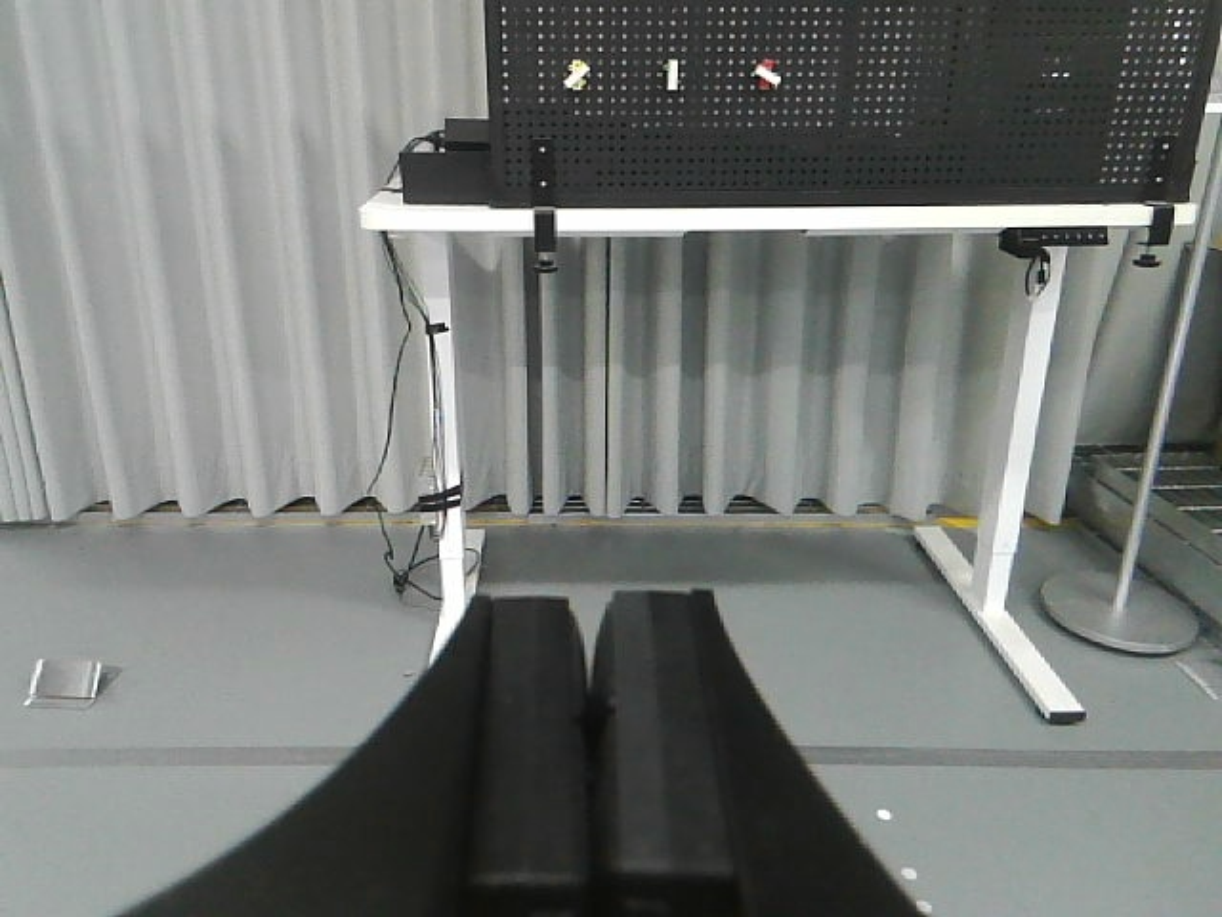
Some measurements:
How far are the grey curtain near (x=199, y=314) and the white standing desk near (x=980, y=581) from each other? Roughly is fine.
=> That's roughly 1747 millimeters.
